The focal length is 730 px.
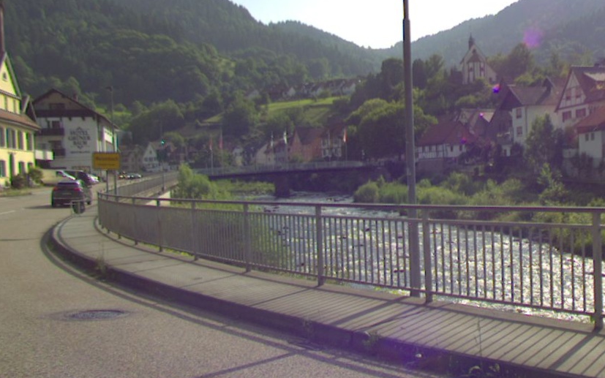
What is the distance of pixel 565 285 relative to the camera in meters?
7.30

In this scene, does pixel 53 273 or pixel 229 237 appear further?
pixel 53 273

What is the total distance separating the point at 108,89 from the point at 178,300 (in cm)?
3080

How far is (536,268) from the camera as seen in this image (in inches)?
305

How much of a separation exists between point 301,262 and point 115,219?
11.7m

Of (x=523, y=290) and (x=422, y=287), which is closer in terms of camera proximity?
(x=523, y=290)

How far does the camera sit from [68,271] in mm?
16435

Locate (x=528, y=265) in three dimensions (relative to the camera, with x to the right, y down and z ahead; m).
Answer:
(2.42, 0.79, 7.53)

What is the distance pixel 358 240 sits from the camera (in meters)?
10.1

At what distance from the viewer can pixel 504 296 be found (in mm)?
7959

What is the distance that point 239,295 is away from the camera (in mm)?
10760

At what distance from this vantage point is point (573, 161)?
72973mm

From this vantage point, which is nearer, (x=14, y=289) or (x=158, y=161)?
(x=14, y=289)

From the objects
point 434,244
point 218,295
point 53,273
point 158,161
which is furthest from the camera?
point 158,161

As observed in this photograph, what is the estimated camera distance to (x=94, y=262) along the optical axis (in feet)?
50.7

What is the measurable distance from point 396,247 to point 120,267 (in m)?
7.35

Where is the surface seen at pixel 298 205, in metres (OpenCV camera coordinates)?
(-0.03, 0.24, 11.22)

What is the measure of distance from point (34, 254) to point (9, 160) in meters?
63.8

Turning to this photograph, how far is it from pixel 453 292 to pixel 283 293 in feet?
9.17

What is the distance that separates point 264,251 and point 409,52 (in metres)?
4.41

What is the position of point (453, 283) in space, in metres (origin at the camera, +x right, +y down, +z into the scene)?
(1.82, 1.11, 8.62)

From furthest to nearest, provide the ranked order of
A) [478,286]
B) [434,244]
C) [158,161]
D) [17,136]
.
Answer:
[17,136] → [158,161] → [434,244] → [478,286]

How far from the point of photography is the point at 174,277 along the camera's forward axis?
1308 centimetres
